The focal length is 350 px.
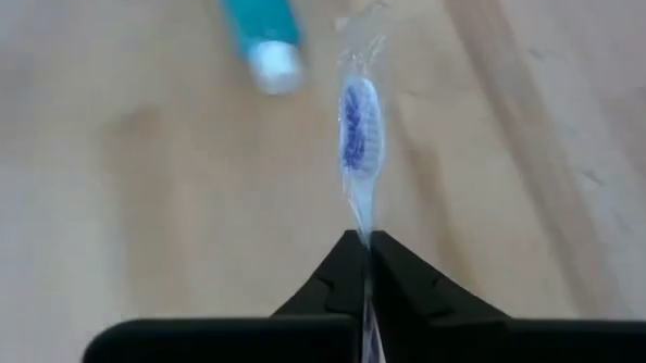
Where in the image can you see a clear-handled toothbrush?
(360, 146)

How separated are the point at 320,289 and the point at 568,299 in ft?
0.450

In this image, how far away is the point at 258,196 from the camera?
0.194m

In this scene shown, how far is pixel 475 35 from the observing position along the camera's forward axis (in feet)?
0.581

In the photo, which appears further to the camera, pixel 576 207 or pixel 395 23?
pixel 395 23

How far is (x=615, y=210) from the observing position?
149 mm

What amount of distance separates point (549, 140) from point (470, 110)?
0.038m

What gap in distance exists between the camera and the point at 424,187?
0.172m

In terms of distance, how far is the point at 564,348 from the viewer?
0.034 metres

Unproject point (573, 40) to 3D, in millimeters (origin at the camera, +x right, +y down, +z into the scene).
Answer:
(121, -68, 164)

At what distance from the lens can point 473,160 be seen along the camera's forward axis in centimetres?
16.8

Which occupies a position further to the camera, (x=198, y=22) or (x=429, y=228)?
(x=198, y=22)

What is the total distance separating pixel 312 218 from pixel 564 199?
0.389ft

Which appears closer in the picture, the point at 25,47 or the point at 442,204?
the point at 442,204

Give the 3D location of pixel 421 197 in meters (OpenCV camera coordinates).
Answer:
(0.048, 0.008, 0.171)

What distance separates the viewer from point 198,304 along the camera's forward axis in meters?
0.193

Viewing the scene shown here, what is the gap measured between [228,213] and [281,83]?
3.03 inches

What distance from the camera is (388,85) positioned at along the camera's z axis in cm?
18.5
